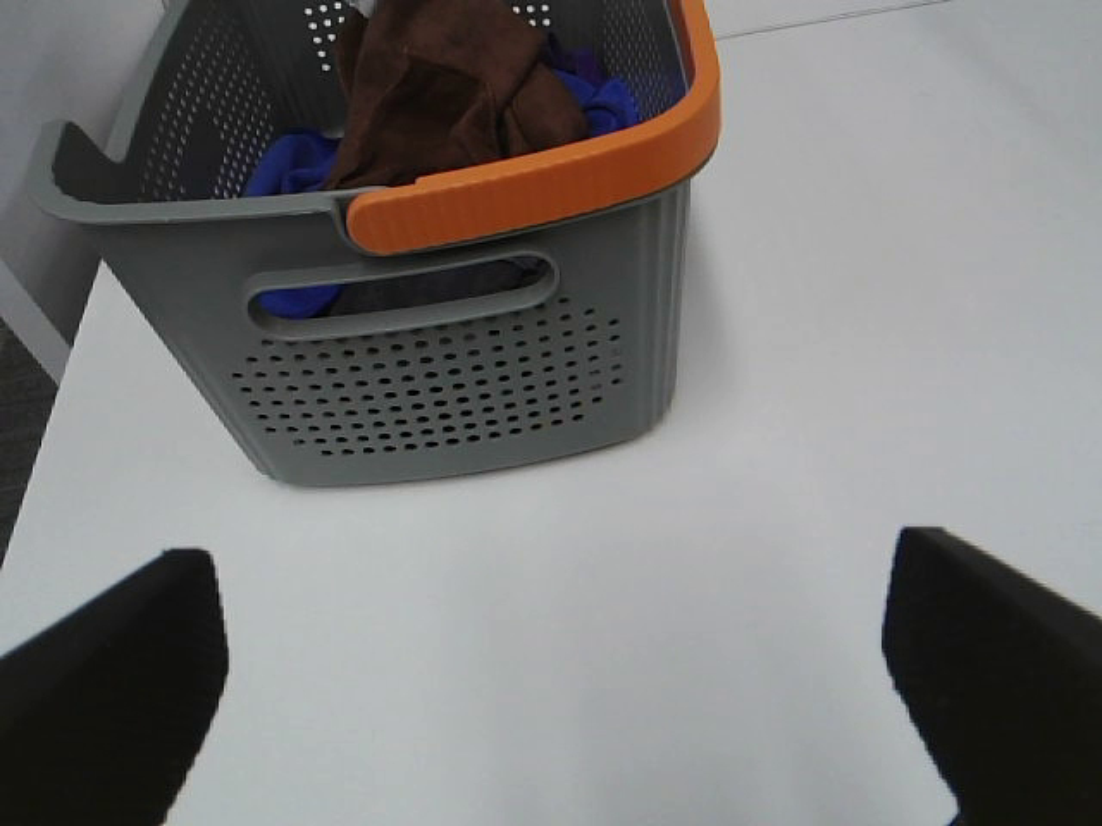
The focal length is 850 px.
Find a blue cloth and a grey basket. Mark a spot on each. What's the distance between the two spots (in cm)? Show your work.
Blue cloth: at (297, 164), depth ≈ 57.2 cm
Grey basket: at (553, 369), depth ≈ 37.9 cm
Gap across the image ≈ 22.0 cm
Depth gap = 57.2 - 37.9 = 19.3 cm
Straight-line distance = sqrt(gap across the image^2 + depth gap^2) = sqrt(22.0^2 + 19.3^2) = 29.3 cm
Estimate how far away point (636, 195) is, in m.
0.30
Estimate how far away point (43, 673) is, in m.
0.08
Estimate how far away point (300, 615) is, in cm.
40.1
